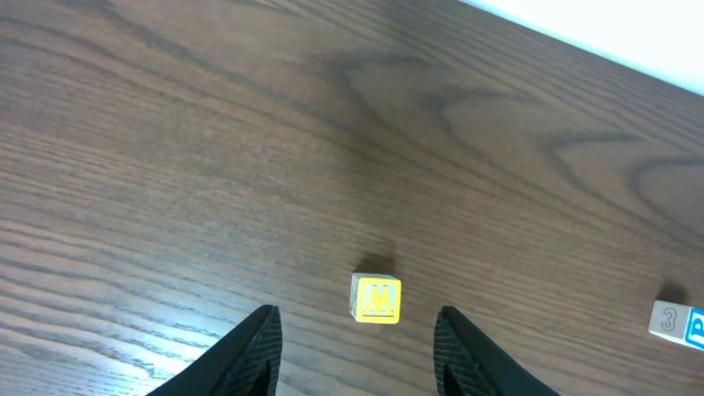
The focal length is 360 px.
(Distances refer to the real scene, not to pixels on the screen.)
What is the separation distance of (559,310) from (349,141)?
0.750ft

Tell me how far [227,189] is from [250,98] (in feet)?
0.235

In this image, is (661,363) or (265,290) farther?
(661,363)

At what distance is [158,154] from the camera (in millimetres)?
255

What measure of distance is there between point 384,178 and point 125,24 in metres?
0.223

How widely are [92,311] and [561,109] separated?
0.405 m

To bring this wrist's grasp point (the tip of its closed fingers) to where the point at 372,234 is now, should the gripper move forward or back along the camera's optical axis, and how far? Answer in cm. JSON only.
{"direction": "forward", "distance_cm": 18.3}

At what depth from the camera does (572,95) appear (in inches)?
12.76

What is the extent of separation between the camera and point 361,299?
243mm

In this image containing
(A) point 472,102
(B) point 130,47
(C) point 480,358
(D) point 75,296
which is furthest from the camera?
(A) point 472,102

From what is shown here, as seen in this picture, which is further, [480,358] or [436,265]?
[436,265]

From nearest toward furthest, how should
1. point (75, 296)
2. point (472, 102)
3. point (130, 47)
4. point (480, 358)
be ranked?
point (480, 358), point (75, 296), point (130, 47), point (472, 102)

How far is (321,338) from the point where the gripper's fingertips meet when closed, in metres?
0.185

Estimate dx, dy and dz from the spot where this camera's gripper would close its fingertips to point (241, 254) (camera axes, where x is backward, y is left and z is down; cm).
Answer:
(-16.4, 8.2, 0.7)

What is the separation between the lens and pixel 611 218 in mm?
320

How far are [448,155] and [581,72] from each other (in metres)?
0.159

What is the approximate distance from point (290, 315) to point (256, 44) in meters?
0.207

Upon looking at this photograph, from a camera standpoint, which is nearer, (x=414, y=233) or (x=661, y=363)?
(x=414, y=233)

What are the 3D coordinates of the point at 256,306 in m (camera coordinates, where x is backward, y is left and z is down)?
(-0.258, 0.071, 0.078)

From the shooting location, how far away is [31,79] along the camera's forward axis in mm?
244

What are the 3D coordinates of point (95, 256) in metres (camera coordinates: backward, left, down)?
(-0.242, 0.178, 0.040)

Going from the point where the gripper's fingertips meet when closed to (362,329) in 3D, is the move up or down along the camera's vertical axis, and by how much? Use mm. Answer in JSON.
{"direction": "down", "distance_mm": 65}

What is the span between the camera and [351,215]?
0.909ft

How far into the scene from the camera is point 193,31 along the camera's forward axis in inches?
10.51

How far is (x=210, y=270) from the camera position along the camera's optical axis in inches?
10.03

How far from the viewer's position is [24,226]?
0.236 meters

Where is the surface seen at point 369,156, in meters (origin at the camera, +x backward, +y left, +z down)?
(-0.284, -0.011, -0.033)
